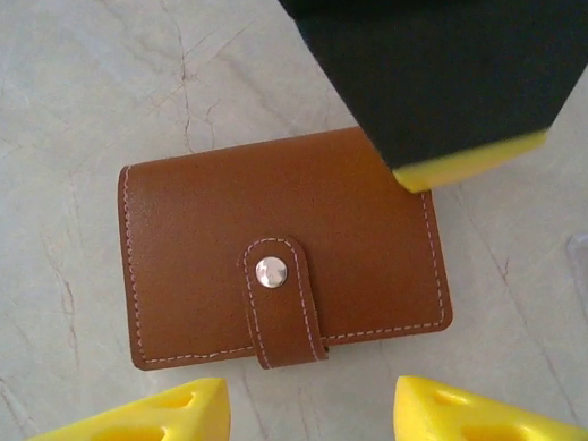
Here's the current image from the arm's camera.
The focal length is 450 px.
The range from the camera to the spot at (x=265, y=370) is 16 cm.
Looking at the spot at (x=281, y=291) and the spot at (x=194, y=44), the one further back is the spot at (x=194, y=44).
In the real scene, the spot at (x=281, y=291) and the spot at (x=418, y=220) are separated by 5 cm, point to point.
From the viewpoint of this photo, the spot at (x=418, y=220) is 14 cm away.
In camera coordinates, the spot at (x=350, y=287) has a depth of 14 cm.
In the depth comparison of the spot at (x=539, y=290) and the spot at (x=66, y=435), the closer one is the spot at (x=66, y=435).
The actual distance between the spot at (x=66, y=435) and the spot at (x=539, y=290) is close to 15 cm.
